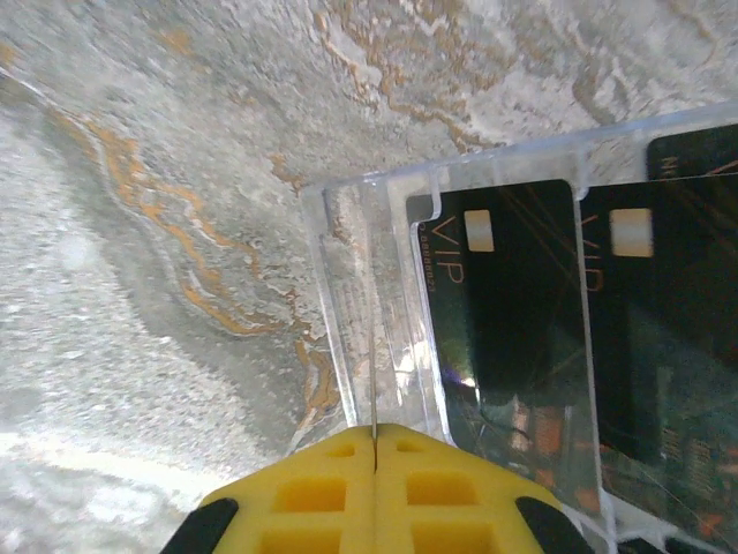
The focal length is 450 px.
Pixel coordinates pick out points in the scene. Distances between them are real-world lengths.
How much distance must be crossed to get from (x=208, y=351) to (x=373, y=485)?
0.11 m

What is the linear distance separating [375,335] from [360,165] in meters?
0.06

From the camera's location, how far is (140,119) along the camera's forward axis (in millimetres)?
141

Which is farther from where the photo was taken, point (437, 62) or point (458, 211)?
point (437, 62)

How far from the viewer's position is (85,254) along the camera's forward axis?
145mm

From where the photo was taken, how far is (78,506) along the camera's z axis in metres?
0.16

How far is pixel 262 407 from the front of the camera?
166mm

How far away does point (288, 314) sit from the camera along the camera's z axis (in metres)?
0.16

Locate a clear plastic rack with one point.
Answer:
(358, 254)

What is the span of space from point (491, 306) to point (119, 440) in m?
0.14

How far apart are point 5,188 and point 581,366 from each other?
0.568 feet

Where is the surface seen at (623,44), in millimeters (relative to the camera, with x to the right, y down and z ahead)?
(95, -87, 167)

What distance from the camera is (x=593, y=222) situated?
0.321ft

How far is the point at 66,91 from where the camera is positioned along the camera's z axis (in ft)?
0.45

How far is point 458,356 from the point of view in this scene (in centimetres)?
13.5

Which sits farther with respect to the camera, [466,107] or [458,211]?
[466,107]

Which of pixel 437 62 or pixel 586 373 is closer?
pixel 586 373

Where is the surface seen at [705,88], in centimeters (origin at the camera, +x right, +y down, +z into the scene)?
(13.2, -7.5, 17.7)
